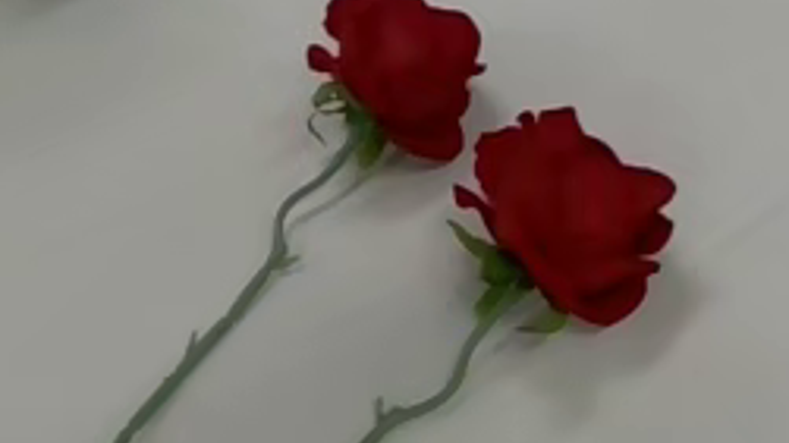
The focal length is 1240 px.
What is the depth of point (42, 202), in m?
0.637
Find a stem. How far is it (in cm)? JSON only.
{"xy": [385, 422], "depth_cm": 50.0}
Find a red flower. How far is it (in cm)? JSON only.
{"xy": [573, 218], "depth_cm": 49.0}
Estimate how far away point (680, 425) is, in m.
0.471
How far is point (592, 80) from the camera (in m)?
0.610
